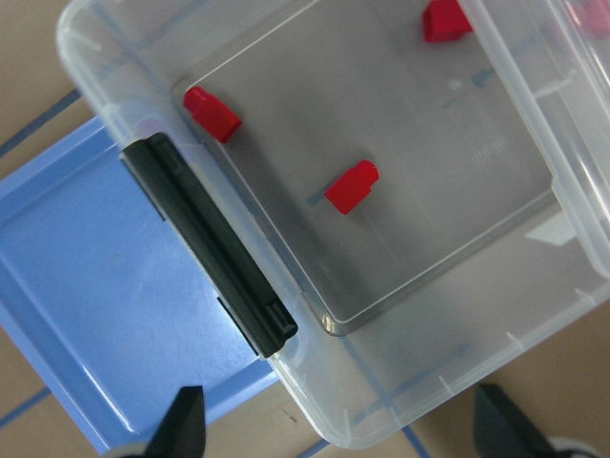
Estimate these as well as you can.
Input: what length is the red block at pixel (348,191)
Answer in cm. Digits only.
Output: 5.8
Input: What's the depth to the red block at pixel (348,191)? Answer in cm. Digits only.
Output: 45.3
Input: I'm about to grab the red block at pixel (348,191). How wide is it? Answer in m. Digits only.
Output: 0.031
